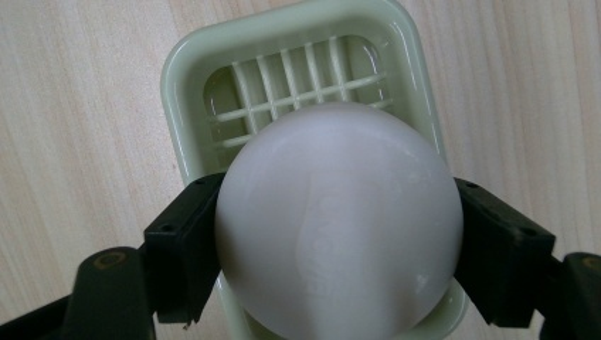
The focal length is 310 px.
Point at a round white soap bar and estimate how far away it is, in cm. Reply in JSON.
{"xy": [339, 230], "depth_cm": 6.9}
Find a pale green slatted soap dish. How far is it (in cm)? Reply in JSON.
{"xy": [291, 58], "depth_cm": 11.2}
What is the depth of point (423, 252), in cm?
7.2
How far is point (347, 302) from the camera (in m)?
0.070
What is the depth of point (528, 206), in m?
0.134
